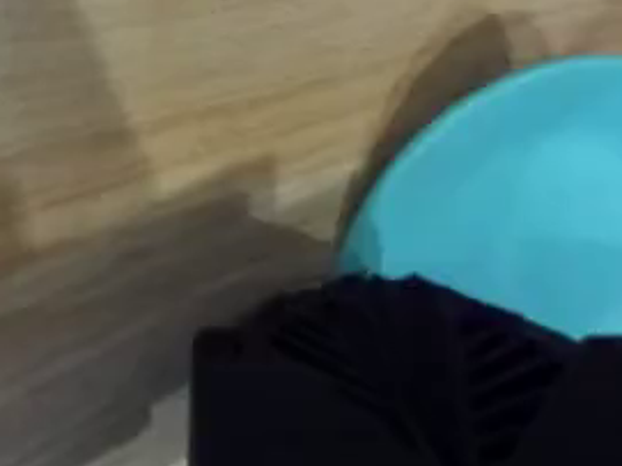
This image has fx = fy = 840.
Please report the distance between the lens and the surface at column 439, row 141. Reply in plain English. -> The depth of the surface at column 439, row 141 is 20 centimeters.
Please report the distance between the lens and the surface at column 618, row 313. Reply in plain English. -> The depth of the surface at column 618, row 313 is 23 centimeters.
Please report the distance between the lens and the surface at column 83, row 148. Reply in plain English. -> The depth of the surface at column 83, row 148 is 13 centimeters.
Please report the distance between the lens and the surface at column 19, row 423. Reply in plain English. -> The depth of the surface at column 19, row 423 is 14 centimeters.
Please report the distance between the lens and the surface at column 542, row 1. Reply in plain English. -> The depth of the surface at column 542, row 1 is 24 centimeters.
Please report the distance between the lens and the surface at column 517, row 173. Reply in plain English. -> The depth of the surface at column 517, row 173 is 21 centimeters.
